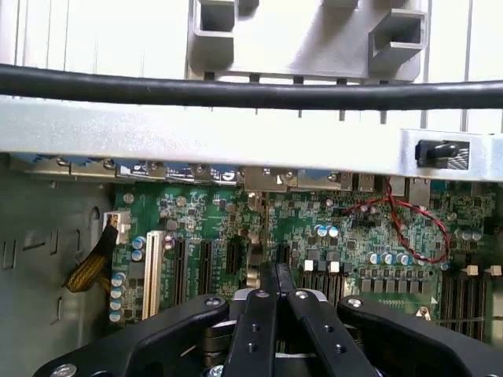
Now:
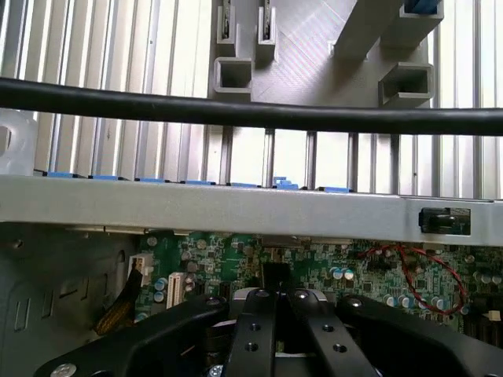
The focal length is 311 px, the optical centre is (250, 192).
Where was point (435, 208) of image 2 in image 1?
[433, 140]
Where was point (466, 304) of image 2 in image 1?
[446, 260]
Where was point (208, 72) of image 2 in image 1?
[187, 17]
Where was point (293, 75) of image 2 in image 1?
[280, 23]
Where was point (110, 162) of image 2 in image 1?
hidden
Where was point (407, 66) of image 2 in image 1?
[400, 13]
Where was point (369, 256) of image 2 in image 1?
[354, 213]
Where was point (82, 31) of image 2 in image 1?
out of view
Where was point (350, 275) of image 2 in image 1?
[335, 232]
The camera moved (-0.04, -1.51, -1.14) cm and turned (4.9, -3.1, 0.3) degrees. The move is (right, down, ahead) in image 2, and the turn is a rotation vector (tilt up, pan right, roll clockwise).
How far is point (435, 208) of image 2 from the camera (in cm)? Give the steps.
Match in image 1: (433, 140)
Lens distortion: small
Corrected for the turn = (433, 140) rotated by (-4.9, 3.1, -0.3) degrees = (454, 165)
Shift in y = 165 - 208 = -43 px
Pixels from centre = 165 - 192 = -27 px
Depth = (focal length * move down - pixels from centre * move ahead) / shift = (311 * (-1.51) - (-27) * (-1.14)) / (-43) = (-469.61 - 30.78) / (-43) = -500.39 / (-43) = 11.6 cm
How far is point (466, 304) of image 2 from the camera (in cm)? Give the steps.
Match in image 1: (446, 260)
Lens distortion: small
Corrected for the turn = (446, 260) rotated by (-4.9, 3.1, -0.3) degrees = (476, 290)
Shift in y = 290 - 304 = -14 px
Pixels from centre = 290 - 192 = 98 px
Depth = (focal length * move down - pixels from centre * move ahead) / shift = (311 * (-1.51) - 98 * (-1.14)) / (-14) = (-469.61 - (-111.72)) / (-14) = -357.89 / (-14) = 25.6 cm
